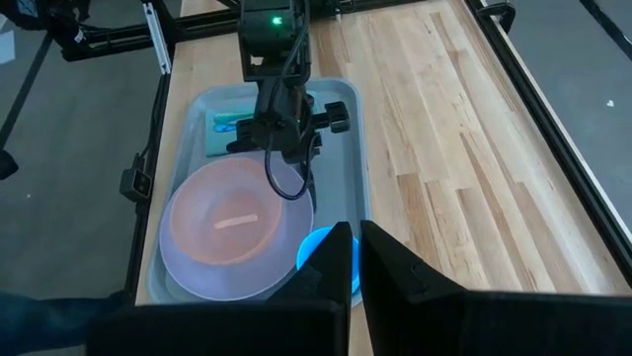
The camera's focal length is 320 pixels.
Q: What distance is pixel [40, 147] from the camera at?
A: 1.86 m.
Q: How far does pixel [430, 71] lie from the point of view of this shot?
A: 0.67 m.
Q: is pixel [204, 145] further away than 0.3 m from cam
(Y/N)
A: Y.
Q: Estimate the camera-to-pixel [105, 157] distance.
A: 1.77 m.
